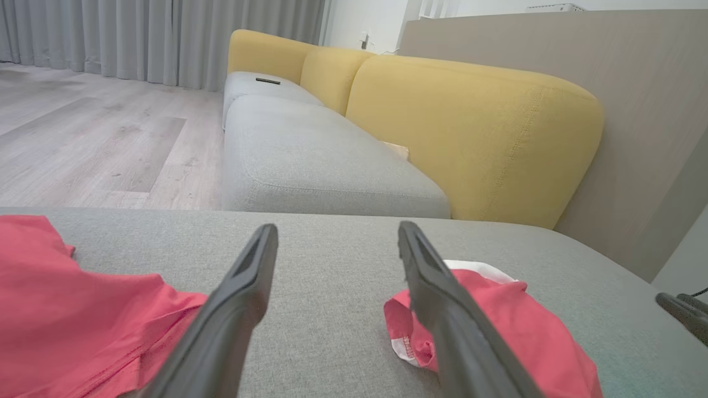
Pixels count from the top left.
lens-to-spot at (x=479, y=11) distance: 1.70 m
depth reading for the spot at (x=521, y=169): 0.78 m
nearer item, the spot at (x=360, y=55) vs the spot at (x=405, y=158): The spot at (x=405, y=158)
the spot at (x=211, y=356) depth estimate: 0.06 m
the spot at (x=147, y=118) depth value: 1.96 m
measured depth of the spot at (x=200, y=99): 2.85 m
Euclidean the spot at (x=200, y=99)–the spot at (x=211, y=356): 3.28 m
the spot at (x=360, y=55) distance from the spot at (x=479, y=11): 0.68 m
